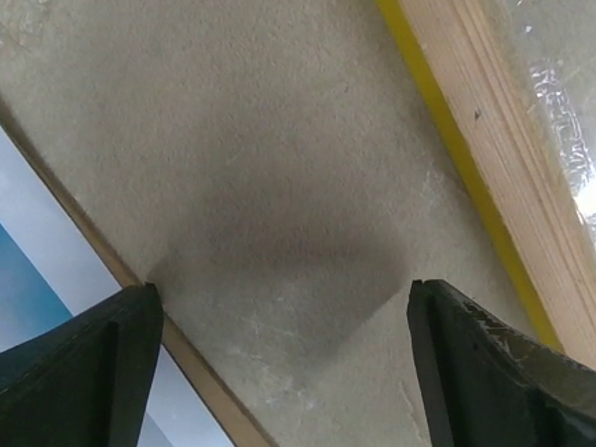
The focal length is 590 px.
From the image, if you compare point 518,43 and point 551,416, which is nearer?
point 551,416

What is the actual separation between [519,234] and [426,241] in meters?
0.03

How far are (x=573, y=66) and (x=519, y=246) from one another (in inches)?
1.89

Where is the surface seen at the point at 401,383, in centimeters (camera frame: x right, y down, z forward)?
(3.0, 4.6, 17.2)

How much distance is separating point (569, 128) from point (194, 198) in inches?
3.85

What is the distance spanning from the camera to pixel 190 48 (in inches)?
5.33

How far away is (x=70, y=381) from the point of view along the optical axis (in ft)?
0.32

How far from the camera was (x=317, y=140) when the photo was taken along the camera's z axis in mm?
145

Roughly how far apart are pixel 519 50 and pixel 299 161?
61 millimetres

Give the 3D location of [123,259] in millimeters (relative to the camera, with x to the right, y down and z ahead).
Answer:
(-44, 9, 152)

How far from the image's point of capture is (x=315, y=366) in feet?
0.55

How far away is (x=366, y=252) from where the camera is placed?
0.515 ft

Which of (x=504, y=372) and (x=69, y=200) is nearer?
(x=504, y=372)

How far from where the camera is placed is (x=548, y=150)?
151 mm

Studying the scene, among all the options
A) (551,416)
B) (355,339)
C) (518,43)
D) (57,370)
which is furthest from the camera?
(355,339)

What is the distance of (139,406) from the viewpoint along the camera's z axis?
13.4 cm

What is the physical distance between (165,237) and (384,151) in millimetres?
59

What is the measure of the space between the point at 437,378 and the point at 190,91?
0.284 ft

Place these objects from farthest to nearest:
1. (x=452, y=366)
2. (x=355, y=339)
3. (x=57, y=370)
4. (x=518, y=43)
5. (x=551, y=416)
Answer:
(x=355, y=339), (x=518, y=43), (x=452, y=366), (x=57, y=370), (x=551, y=416)

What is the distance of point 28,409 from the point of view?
0.274 ft

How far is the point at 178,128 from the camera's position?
14.2cm

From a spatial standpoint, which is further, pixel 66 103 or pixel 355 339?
pixel 355 339

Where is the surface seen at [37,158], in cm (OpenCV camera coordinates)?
(-6.1, -1.5, 14.1)
